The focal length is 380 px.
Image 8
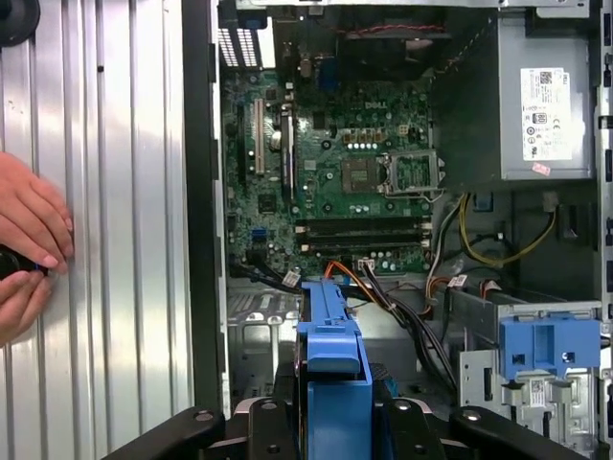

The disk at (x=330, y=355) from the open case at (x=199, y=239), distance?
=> 19.7 cm
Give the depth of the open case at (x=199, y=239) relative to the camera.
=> 29.4 cm
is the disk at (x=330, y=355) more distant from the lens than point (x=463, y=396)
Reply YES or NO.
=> NO
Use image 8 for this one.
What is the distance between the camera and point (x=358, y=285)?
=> 40.9 cm
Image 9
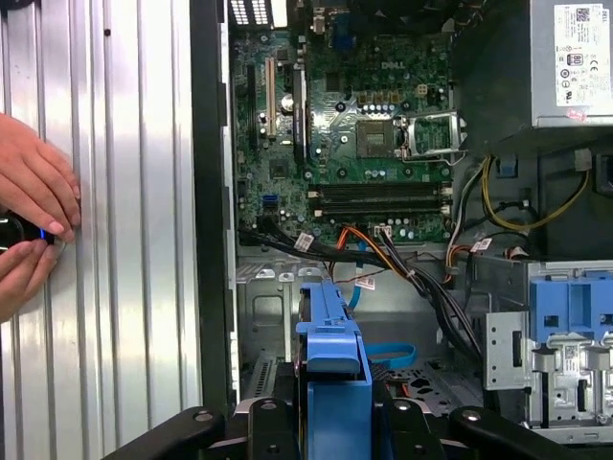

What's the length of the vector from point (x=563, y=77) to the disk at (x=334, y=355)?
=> 30.1 cm
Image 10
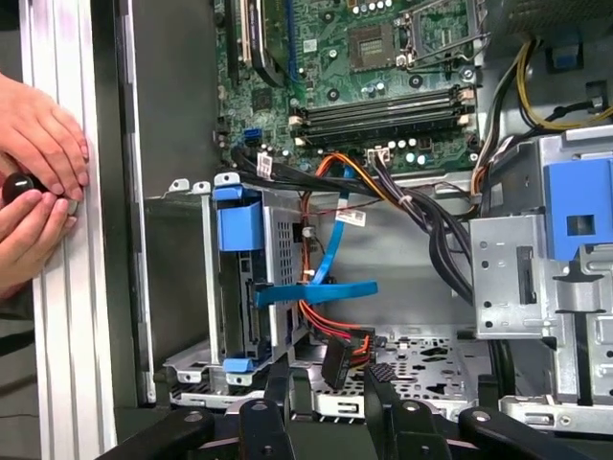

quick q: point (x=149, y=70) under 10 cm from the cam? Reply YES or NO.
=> NO
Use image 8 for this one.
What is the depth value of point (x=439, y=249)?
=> 45.7 cm
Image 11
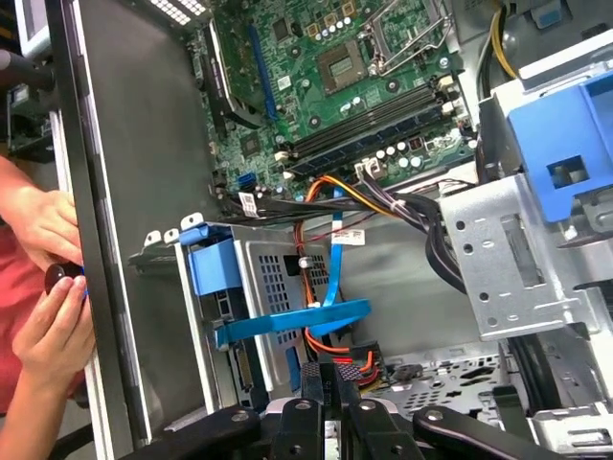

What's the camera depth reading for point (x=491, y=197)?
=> 15.3 cm
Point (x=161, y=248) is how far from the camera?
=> 25.3 cm
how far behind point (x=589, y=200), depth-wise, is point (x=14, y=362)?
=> 46.5 cm
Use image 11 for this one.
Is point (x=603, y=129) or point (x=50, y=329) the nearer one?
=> Point (x=603, y=129)
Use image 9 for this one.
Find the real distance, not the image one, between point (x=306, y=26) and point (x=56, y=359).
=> 48.5 cm
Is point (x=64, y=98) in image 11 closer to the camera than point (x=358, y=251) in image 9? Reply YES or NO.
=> YES
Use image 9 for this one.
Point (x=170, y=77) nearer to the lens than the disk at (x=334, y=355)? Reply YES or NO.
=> NO
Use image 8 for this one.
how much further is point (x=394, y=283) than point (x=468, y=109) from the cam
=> 9.6 cm
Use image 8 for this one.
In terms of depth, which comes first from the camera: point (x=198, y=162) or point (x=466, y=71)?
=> Point (x=198, y=162)
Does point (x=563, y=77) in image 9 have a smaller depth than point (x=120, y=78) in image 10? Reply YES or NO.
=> NO
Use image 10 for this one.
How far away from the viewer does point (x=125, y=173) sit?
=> 23.9 cm
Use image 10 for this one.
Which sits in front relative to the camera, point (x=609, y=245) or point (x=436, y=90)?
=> Point (x=609, y=245)
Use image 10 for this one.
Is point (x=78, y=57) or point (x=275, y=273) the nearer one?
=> Point (x=275, y=273)
